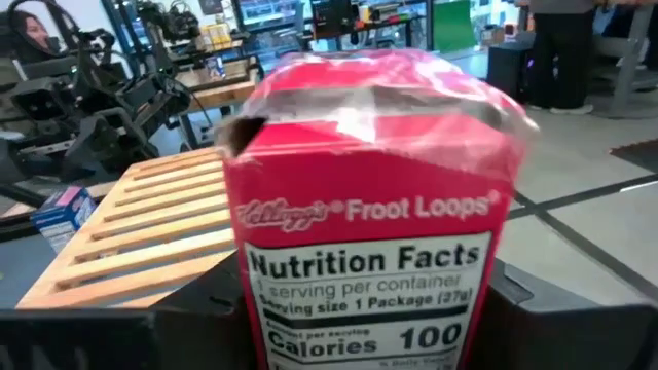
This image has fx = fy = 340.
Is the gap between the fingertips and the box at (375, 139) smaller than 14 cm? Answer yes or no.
Yes.
